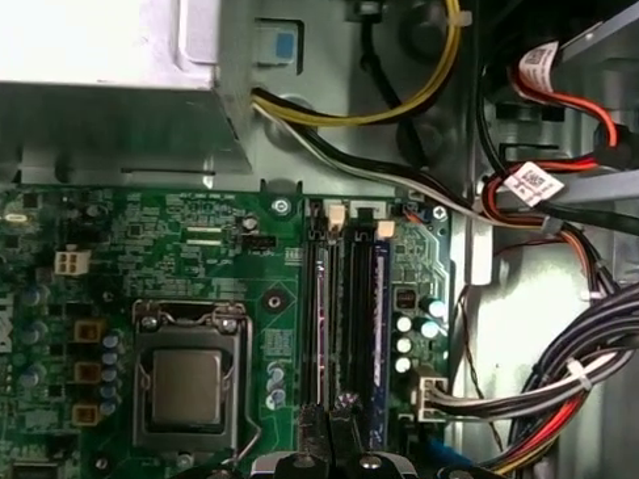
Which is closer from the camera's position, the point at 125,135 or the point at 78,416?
the point at 125,135

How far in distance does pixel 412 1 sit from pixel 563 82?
0.281 feet

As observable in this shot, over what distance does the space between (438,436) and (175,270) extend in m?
0.139

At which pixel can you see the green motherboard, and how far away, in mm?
(36,281), 225 mm

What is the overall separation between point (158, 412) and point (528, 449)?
15.0cm

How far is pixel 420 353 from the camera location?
0.237m

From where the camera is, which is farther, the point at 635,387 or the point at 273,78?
the point at 635,387

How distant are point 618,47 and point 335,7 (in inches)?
5.06

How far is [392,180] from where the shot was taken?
0.237 m

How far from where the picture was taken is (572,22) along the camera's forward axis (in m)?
0.177

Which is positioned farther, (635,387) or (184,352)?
(635,387)

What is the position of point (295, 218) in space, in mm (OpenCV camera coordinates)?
(-11, -10, 237)

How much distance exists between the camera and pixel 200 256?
9.22 inches

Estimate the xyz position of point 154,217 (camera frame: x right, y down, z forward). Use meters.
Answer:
(-0.075, -0.010, 0.232)

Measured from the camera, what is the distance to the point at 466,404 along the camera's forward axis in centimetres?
20.7

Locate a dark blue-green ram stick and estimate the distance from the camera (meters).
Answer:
(381, 323), 0.222 meters

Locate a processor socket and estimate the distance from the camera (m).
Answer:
(188,390), 0.228 m

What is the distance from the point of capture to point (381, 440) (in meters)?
0.226

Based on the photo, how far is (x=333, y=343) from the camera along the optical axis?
23.4 centimetres

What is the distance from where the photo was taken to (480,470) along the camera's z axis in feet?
0.346
